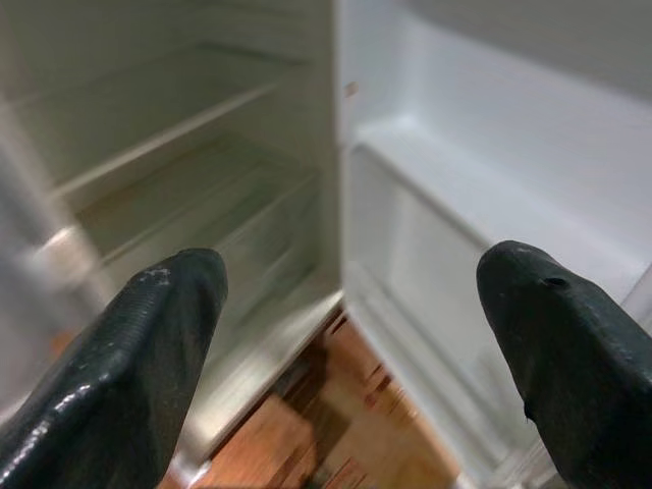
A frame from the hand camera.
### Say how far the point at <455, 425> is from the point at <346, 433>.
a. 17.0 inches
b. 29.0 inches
a

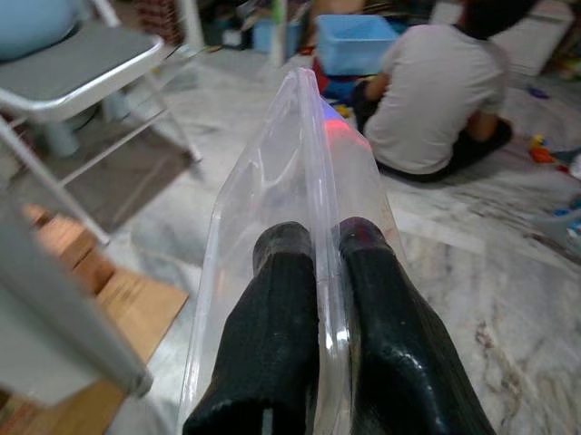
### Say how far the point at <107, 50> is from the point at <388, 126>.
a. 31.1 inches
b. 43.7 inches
a

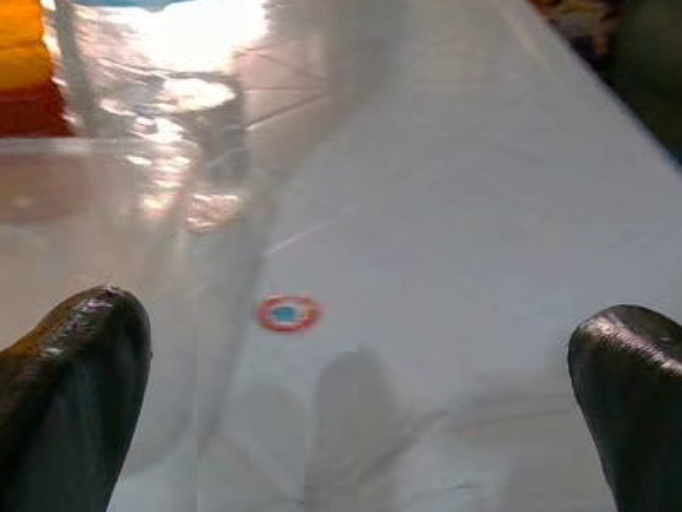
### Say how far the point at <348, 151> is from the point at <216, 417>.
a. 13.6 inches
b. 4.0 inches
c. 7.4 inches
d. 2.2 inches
c

